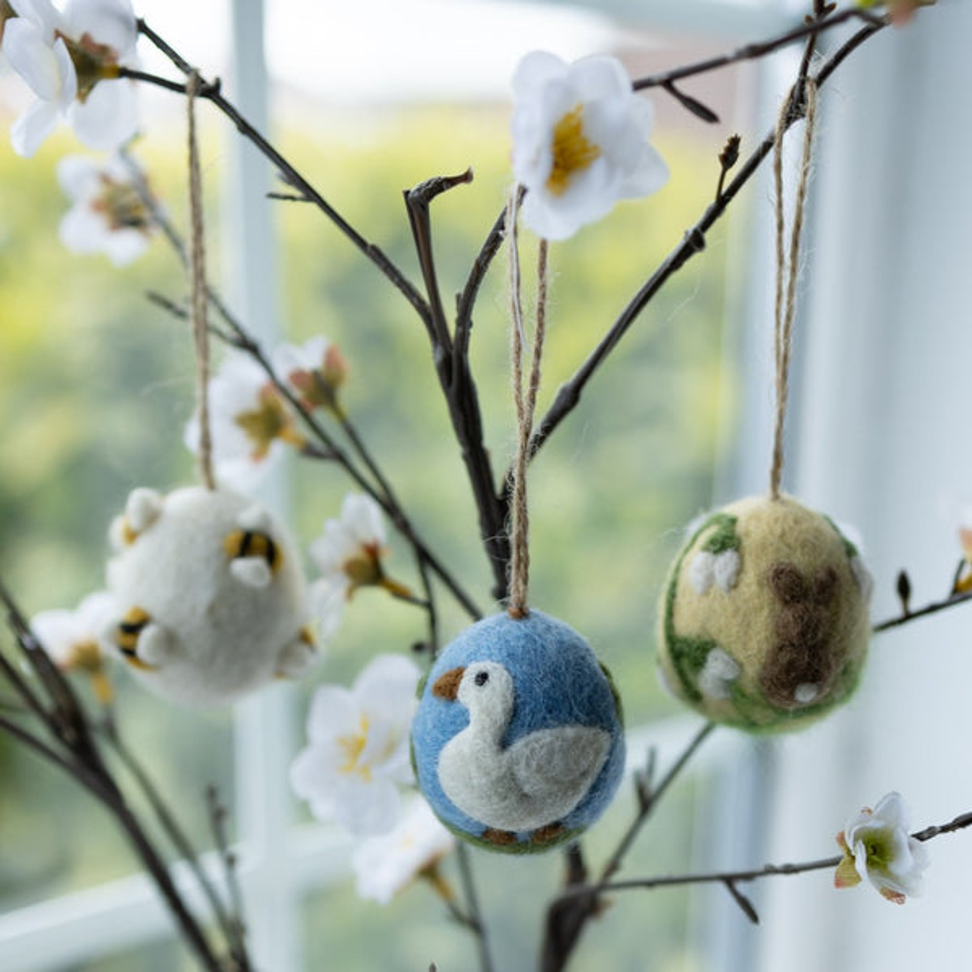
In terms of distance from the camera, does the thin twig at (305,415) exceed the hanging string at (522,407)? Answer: yes
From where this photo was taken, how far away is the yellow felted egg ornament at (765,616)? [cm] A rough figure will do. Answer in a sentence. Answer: The camera is separated from the yellow felted egg ornament at (765,616) by 38 cm.
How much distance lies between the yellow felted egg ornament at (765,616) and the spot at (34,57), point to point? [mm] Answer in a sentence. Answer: A straight line from the yellow felted egg ornament at (765,616) to the spot at (34,57) would be 219 mm long.
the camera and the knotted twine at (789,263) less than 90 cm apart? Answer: yes
